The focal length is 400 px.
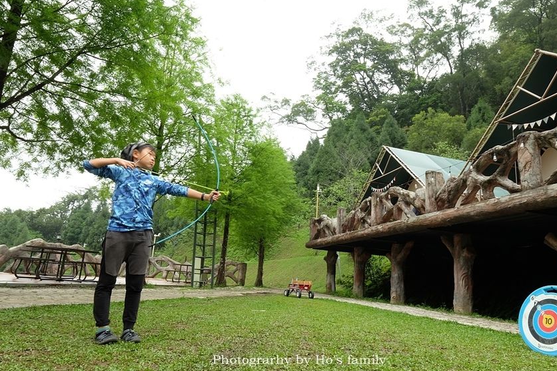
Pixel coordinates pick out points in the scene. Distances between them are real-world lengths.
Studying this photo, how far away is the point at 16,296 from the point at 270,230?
11542 mm

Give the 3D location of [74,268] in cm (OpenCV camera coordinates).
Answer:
(-617, 253, 1227)

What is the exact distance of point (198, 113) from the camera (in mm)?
11902

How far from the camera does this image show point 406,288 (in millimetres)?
14029

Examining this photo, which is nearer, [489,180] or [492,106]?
[489,180]

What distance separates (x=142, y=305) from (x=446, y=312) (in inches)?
238

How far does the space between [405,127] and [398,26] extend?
1518 cm

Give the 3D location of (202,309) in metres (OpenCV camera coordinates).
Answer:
(-1.19, 1.96, 6.29)

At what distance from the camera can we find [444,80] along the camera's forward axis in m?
41.4

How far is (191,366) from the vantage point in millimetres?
2608

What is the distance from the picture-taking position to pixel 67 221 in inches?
2574

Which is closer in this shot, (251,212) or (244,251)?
(251,212)

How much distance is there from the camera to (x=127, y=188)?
375cm

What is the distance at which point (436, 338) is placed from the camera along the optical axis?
14.2 feet

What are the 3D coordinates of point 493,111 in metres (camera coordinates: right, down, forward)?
(18.74, -6.44, 33.74)

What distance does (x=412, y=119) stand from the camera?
37443mm

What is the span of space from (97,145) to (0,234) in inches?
2359

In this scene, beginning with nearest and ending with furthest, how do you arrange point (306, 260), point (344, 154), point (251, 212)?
point (251, 212)
point (306, 260)
point (344, 154)

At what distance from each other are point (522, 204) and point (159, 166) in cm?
968

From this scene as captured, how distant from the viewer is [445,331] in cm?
500

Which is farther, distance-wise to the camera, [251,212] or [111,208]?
[251,212]

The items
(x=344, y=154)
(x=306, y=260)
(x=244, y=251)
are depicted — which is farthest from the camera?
(x=344, y=154)

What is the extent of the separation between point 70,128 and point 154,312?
6485mm
